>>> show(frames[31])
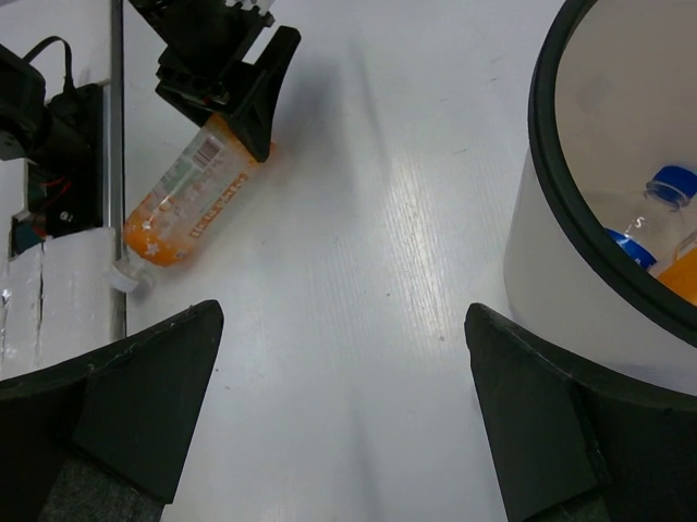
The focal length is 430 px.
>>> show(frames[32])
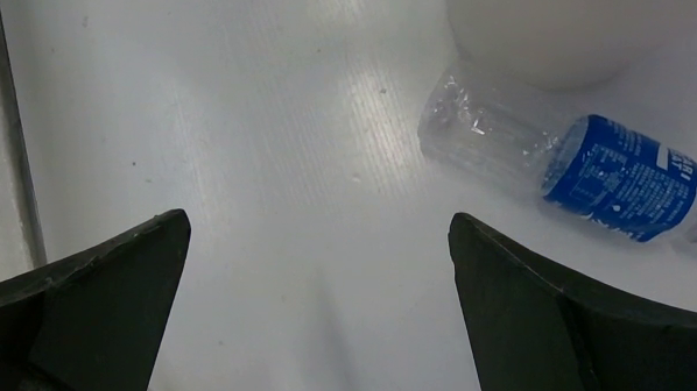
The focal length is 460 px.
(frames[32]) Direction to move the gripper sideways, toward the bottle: right.
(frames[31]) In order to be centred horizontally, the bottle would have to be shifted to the right.
